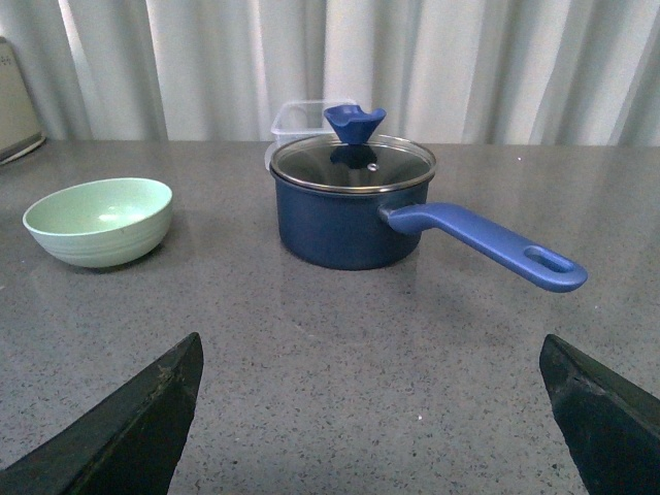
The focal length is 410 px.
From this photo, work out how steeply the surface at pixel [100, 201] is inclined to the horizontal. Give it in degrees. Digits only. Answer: 70
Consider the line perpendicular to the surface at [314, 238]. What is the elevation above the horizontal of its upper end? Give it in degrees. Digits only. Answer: 4
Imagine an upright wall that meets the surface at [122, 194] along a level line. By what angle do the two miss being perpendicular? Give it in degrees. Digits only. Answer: 72
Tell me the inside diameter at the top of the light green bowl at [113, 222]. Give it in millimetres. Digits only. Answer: 126
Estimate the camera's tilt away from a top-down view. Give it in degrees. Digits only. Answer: 60
